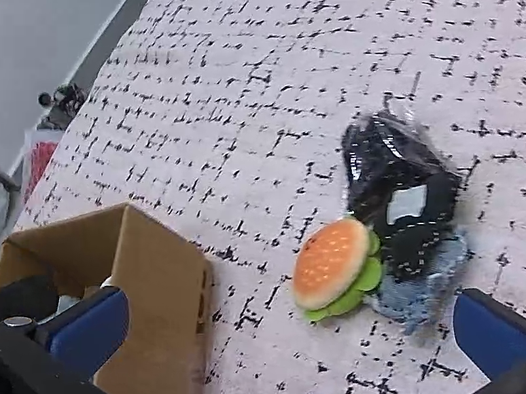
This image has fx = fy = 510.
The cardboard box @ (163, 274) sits 31 cm from the camera.
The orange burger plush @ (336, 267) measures 6 cm across.
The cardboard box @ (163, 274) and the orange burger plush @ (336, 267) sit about 11 cm from each other.
